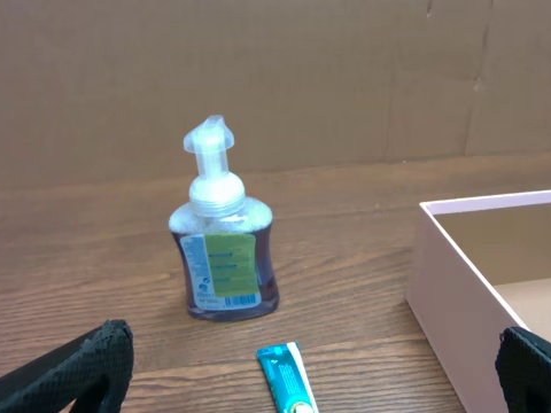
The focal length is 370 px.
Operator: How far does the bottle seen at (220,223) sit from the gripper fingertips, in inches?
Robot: 7.8
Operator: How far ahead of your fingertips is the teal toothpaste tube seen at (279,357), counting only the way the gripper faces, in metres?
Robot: 0.137
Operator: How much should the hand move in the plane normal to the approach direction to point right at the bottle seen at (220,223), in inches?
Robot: left: 2.9, down: 2.4
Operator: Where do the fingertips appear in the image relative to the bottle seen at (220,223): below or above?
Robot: below
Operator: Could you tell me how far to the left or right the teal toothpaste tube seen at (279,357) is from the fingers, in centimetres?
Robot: left: 3.0
